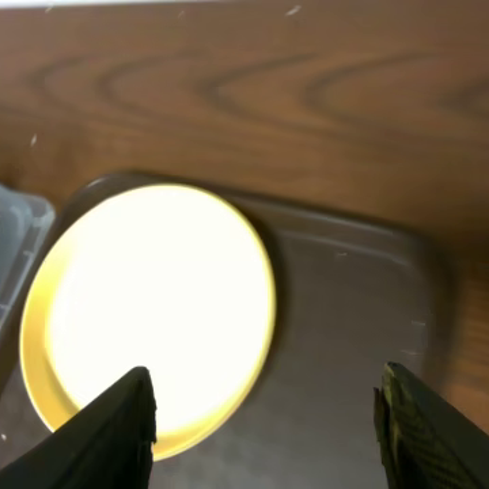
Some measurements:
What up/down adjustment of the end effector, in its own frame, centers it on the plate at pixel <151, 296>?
92 mm down
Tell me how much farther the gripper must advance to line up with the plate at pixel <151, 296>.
195 mm
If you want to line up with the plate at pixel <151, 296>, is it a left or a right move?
Left
